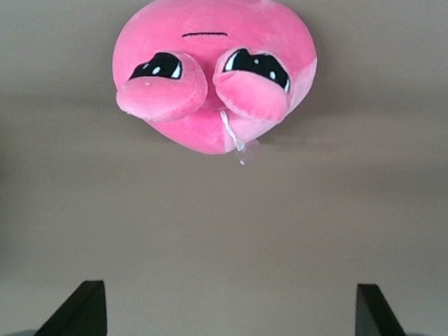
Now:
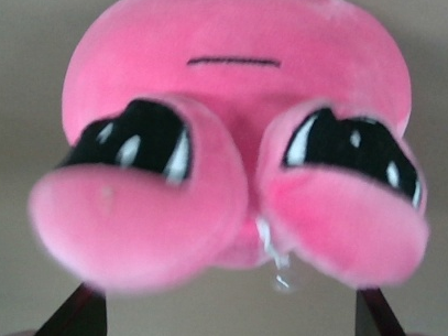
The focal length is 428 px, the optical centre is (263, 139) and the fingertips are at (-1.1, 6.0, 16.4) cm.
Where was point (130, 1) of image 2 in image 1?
[149, 7]
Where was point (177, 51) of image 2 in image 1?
[176, 31]
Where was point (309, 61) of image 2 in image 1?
[243, 32]
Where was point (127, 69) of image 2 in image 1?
[151, 42]
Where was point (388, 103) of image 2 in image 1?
[291, 55]
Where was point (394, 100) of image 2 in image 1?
[296, 54]
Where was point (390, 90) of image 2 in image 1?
[293, 48]
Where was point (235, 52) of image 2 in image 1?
[204, 30]
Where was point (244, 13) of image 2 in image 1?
[209, 10]
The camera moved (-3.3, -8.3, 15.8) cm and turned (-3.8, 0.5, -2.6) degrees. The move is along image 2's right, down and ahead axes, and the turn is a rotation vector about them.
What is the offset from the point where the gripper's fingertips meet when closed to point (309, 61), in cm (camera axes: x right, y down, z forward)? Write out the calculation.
Match in image 1: (243, 32)
Lens distortion: small
Without the rotation = (243, 32) rotated by (3.8, -0.5, 2.6) degrees = (244, 0)
Shift in x = 244 − 309 = -65 px
Pixels from centre = 244 − 263 = -19 px
Depth = (focal length × move right − pixels from centre × move ahead) ÷ shift = (428 × (-3.3) − (-19) × 15.8) ÷ (-65) = (-1412.4 − (-300.2)) ÷ (-65) = -1112.2 ÷ (-65) = 17.1 cm
Right of the camera = (x − centre x) × depth ÷ focal length = (309 − 263) × 17.1 ÷ 428 = 1.8 cm
Down from the camera = (y − centre y) × depth ÷ focal length = (61 − 139) × 17.1 ÷ 428 = -3.1 cm
From the fingertips = (right, down, depth) − fingertips = (1.8, -3.1, 17.1) − (-1.1, 6.0, 16.4) = (2.9, -9.1, 0.7) cm
Between the fingers? no
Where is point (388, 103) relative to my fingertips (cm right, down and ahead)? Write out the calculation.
Match in image 1: (291, 55)
Lens distortion: small
Without the rotation = (291, 55) rotated by (3.8, -0.5, 2.6) degrees = (292, 26)
Shift in x = 292 − 388 = -96 px
Pixels from centre = 292 − 263 = 29 px
Depth = (focal length × move right − pixels from centre × move ahead) ÷ shift = (428 × (-3.3) − 29 × 15.8) ÷ (-96) = (-1412.4 − 458.2) ÷ (-96) = -1870.6 ÷ (-96) = 19.5 cm
Right of the camera = (x − centre x) × depth ÷ focal length = (388 − 263) × 19.5 ÷ 428 = 5.7 cm
Down from the camera = (y − centre y) × depth ÷ focal length = (103 − 139) × 19.5 ÷ 428 = -1.6 cm
From the fingertips = (right, down, depth) − fingertips = (5.7, -1.6, 19.5) − (-1.1, 6.0, 16.4) = (6.8, -7.6, 3.1) cm
Between the fingers? no
